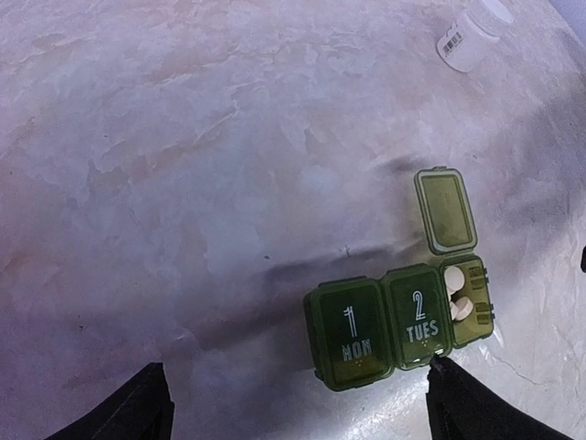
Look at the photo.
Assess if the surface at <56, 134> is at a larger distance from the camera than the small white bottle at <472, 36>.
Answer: No
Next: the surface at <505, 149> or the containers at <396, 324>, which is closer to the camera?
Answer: containers at <396, 324>
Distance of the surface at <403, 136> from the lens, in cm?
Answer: 17.2
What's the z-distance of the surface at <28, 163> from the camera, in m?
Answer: 0.130
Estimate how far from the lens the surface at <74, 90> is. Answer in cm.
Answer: 14.5
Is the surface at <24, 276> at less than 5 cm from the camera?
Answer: No
